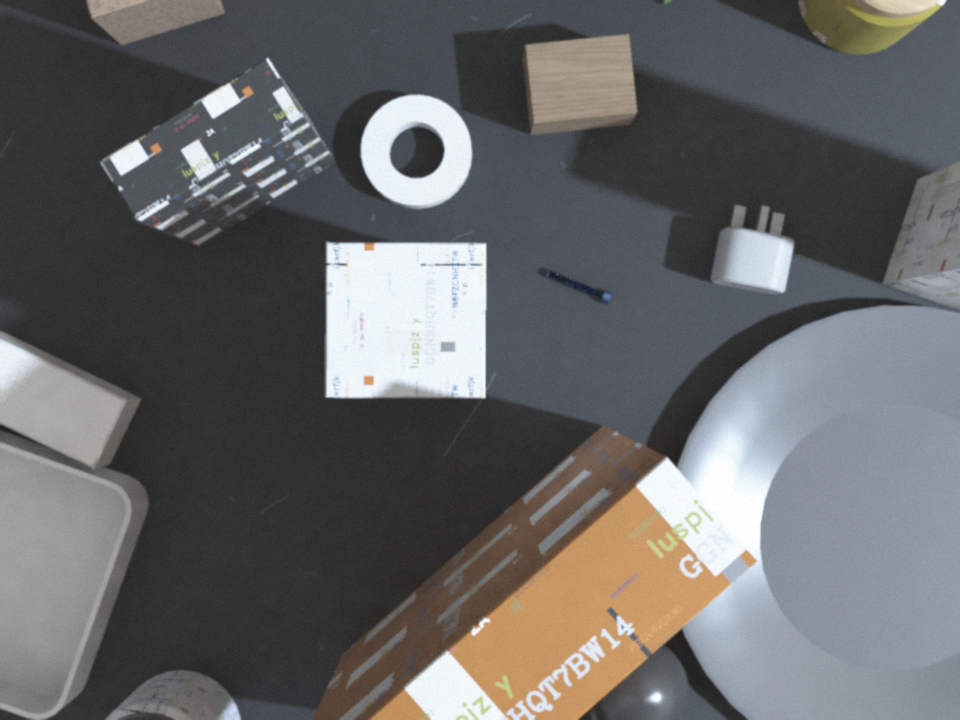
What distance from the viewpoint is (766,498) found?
909mm

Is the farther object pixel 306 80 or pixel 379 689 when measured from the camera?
pixel 306 80

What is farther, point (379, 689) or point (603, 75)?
point (603, 75)

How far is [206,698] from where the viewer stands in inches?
34.11

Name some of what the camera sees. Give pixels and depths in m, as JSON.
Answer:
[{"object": "plug", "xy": [753, 254], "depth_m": 0.875}, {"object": "block", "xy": [579, 84], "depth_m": 0.869}]

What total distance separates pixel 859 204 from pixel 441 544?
307 millimetres

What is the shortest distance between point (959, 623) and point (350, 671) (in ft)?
1.164

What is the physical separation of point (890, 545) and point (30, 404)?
1.596 ft

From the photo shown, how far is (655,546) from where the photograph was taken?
603 mm

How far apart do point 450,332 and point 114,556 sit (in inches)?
10.65

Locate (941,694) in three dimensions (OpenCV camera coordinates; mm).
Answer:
(261, 189, 904)

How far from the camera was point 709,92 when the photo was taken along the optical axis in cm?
91.4

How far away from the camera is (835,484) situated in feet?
2.982

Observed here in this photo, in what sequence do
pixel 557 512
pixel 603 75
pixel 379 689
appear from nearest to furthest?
pixel 379 689, pixel 557 512, pixel 603 75

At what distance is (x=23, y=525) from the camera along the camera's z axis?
91.0 centimetres

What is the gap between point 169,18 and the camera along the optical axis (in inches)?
34.97

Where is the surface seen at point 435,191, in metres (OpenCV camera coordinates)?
(-0.025, -0.094, 0.894)

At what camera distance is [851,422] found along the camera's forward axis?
2.983 feet
